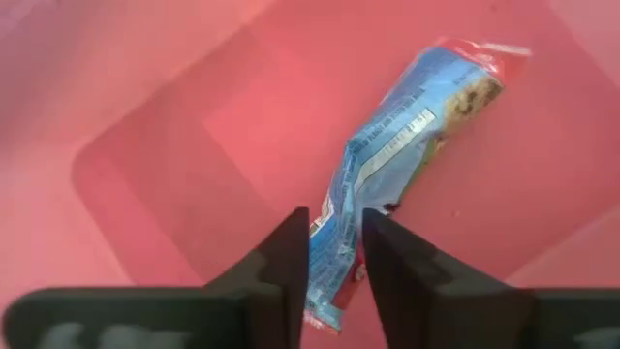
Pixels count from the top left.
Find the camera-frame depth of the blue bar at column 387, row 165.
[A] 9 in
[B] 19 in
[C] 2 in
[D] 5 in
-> [D]
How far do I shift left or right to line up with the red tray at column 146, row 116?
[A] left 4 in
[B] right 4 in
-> [A]
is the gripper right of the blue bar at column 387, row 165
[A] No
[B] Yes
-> [A]
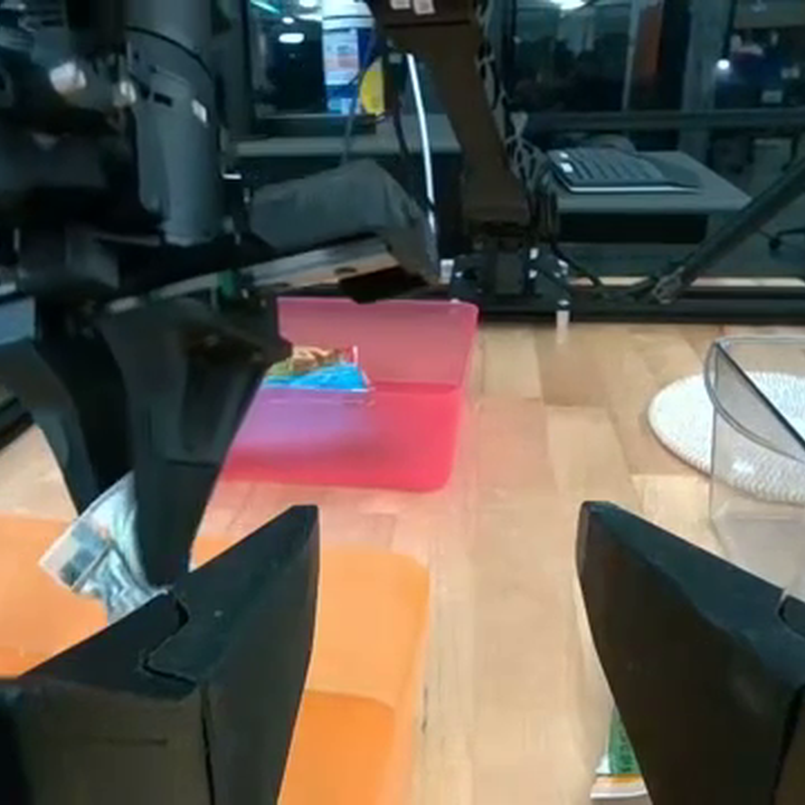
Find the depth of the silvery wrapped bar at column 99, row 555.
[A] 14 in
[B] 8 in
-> [B]
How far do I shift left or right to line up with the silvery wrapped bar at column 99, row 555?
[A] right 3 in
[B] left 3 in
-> [B]
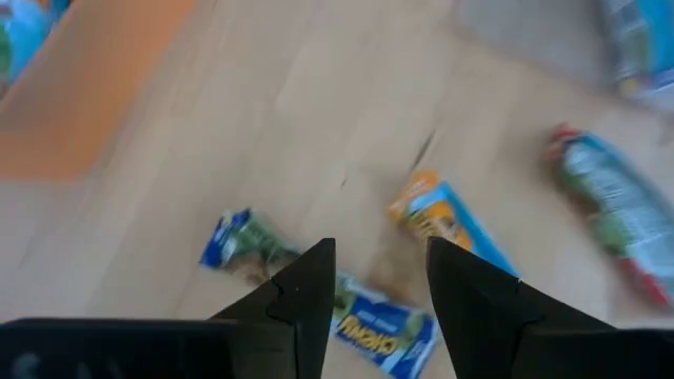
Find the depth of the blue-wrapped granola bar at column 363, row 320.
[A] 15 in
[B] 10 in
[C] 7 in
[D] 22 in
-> [C]
